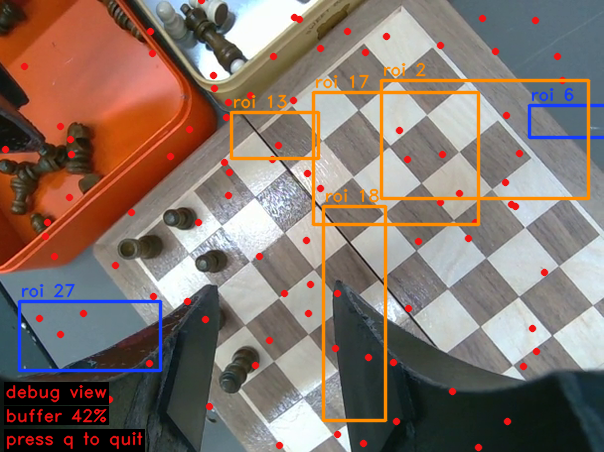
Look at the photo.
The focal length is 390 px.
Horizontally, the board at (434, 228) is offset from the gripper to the right.
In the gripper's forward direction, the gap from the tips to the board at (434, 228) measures 82 millimetres.
